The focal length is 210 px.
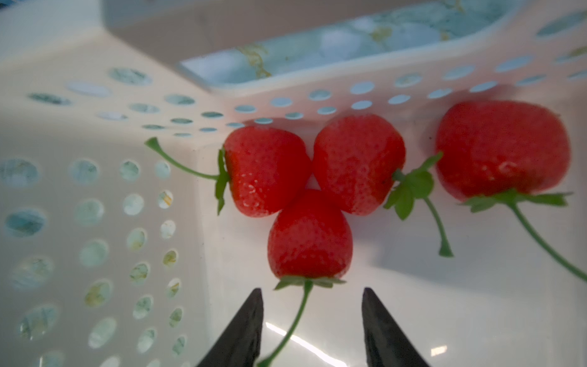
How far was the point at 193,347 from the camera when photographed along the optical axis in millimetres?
141

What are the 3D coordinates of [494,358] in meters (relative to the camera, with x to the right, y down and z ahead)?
(0.100, 0.082, 0.100)

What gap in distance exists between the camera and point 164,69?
61 millimetres

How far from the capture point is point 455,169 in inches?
3.48

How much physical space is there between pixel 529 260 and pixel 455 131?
7.0 centimetres

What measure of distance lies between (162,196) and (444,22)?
0.17 meters

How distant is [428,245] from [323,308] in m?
0.07

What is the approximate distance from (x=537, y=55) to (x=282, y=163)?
0.10 m

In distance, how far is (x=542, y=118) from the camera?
2.93 inches

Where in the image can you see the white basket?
(90, 224)

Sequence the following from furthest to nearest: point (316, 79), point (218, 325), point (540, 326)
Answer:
point (218, 325)
point (540, 326)
point (316, 79)

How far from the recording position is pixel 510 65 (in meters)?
0.07

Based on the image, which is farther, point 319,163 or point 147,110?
point 319,163

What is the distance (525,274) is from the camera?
9.5 cm

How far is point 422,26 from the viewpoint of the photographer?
0.10 metres

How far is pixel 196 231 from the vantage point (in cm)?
14.4

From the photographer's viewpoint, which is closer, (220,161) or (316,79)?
(316,79)

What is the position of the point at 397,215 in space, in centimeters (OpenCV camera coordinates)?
(5.6, 1.6, 10.9)
